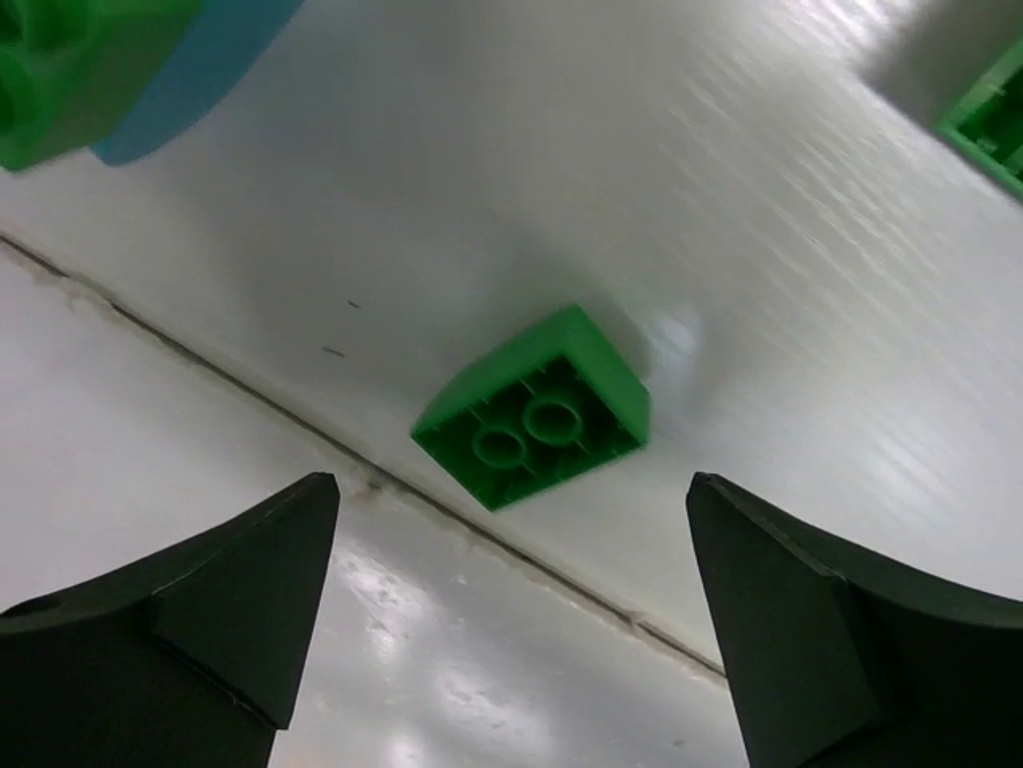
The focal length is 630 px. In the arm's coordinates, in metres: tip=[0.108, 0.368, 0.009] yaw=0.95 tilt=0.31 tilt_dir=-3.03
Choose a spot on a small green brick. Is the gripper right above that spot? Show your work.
Small green brick: pixel (552, 407)
Spot straight below the gripper: (516, 466)
Gap right in the picture ≈ 0.007 m
Gap up in the picture ≈ 0.016 m
Picture right, in the arm's axes = (cos(yaw), sin(yaw)) = (cos(0.95), sin(0.95)) = (0.582, 0.813)
Picture up, in the arm's axes = (-sin(yaw), cos(yaw)) = (-0.813, 0.582)
Move = gap right × picture right + gap up × picture up = 0.007 × (0.582, 0.813) + 0.016 × (-0.813, 0.582) = (-0.009, 0.015) m
Goal = tip + move = (0.108, 0.368) + (-0.009, 0.015) = (0.099, 0.383) m
Length of the move = √((-0.009)² + 0.015²) = 0.017 m
Lined up (within 0.02 m)? 0.017 < 0.02, so yes
